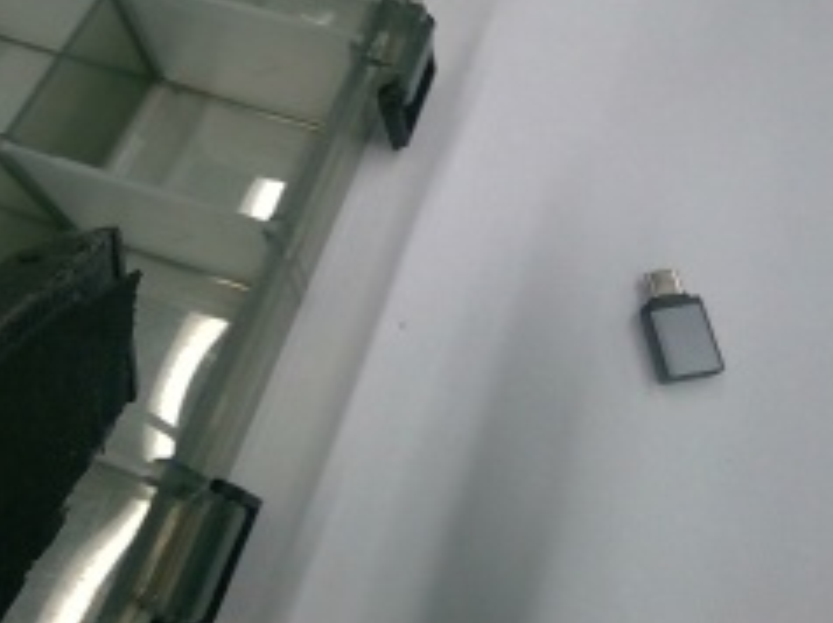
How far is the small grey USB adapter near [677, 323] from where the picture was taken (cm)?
17.4 cm
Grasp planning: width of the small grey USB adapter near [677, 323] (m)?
0.015 m
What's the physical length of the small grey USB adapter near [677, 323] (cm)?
2.5 cm
